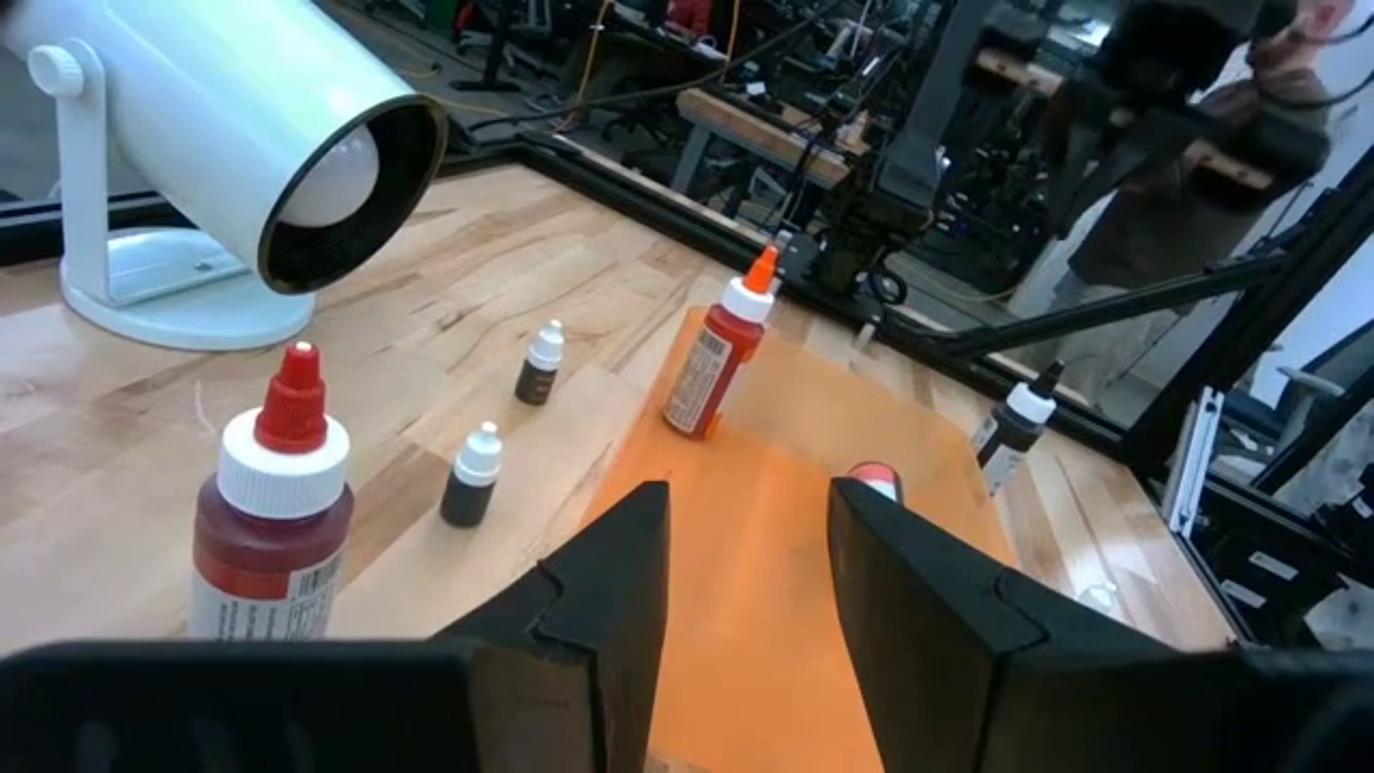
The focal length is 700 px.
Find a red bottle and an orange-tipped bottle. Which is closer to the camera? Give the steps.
Red bottle: pixel (273, 505), depth ≈ 16.1 cm
Orange-tipped bottle: pixel (733, 333), depth ≈ 38.9 cm
Depths: 16.1 < 38.9
Closer: red bottle
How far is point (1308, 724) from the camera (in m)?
0.035
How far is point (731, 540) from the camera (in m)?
0.361
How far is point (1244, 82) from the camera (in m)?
0.364
